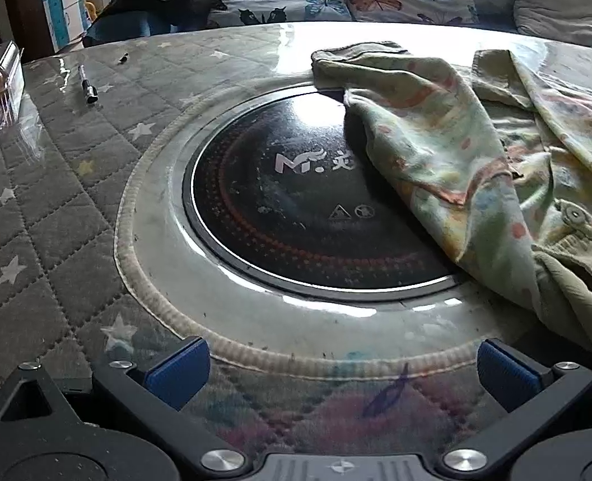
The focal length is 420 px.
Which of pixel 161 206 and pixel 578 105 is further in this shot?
pixel 578 105

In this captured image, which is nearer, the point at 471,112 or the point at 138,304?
the point at 138,304

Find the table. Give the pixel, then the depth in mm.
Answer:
(33, 205), 273 mm

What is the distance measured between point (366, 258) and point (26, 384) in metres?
0.177

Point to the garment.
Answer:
(520,182)

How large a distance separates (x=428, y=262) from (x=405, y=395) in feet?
0.262

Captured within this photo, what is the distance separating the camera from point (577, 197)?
0.227 m

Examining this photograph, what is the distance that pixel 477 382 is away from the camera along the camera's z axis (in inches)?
6.43

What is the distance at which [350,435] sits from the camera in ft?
0.503

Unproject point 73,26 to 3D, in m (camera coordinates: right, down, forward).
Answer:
(-1.940, -1.776, 2.813)

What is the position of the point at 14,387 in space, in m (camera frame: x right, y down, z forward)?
(-0.068, 0.034, 0.077)

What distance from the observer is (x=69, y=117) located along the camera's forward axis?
1.218ft

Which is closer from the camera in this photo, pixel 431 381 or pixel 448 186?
pixel 431 381

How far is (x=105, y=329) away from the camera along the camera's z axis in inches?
7.69

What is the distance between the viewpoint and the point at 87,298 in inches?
8.27

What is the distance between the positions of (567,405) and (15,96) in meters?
0.569

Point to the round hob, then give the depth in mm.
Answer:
[297, 194], 263 mm

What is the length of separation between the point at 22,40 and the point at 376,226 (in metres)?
2.788

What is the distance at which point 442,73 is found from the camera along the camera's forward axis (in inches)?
12.50

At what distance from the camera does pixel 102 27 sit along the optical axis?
1200mm
